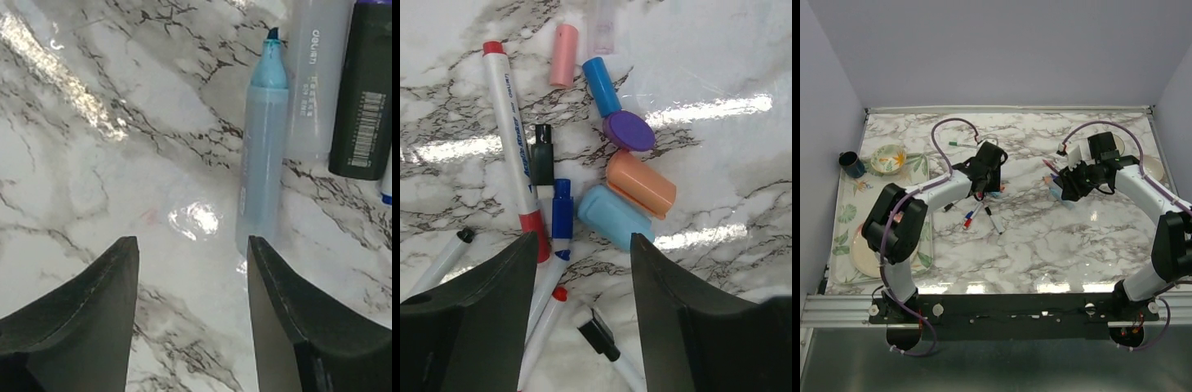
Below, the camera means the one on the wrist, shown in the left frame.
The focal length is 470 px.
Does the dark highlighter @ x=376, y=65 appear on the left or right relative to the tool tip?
Measured against the claw, the dark highlighter @ x=376, y=65 lies right.
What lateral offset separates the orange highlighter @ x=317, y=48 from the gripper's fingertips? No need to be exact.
To be in line with the orange highlighter @ x=317, y=48, the fingertips should slide 0.05 metres right.
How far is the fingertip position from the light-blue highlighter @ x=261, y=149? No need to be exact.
The light-blue highlighter @ x=261, y=149 is located 0.07 metres from the end effector's fingertips.
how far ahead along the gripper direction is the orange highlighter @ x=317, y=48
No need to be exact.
The fingertips would come level with the orange highlighter @ x=317, y=48 after a forward move of 0.09 metres.
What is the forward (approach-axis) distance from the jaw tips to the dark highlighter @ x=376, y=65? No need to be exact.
For the fingertips to be even with the dark highlighter @ x=376, y=65, the arm must advance 0.08 metres.
